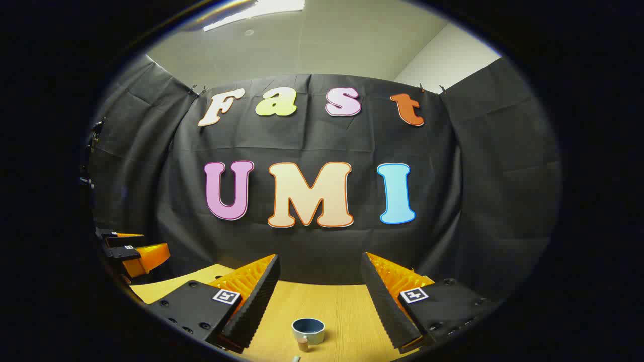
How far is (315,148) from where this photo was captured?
2.289 ft

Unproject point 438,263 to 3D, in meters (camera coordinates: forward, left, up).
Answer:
(0.578, -0.609, -0.463)

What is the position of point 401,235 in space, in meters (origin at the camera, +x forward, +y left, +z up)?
(0.614, -0.346, -0.247)

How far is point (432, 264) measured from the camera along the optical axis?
1.907 ft

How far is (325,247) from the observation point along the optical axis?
0.626 metres

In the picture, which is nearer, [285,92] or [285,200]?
[285,200]

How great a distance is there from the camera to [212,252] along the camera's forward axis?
0.586 metres

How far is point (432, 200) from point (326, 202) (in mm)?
502

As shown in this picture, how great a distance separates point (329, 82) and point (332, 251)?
3.374ft

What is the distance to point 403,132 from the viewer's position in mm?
708

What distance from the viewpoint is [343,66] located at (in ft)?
4.794

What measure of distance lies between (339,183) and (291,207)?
229mm

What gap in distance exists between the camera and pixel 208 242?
583 mm

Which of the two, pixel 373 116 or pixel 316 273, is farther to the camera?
pixel 373 116

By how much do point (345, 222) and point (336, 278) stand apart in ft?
0.989

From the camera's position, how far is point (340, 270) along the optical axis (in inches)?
24.04

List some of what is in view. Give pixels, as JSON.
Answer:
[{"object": "cup", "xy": [308, 331]}]
